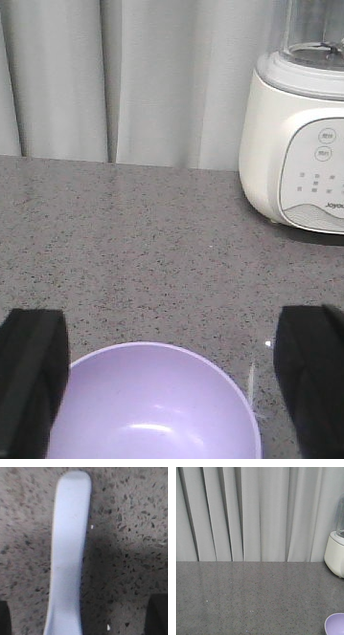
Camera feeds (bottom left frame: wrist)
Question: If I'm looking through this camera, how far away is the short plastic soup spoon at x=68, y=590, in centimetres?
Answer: 16.2 centimetres

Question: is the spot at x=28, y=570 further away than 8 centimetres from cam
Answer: yes

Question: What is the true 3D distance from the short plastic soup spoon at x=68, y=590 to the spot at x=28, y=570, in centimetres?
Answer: 3.2 centimetres

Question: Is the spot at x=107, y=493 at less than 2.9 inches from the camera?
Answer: no

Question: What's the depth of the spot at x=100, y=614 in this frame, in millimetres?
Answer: 178 millimetres

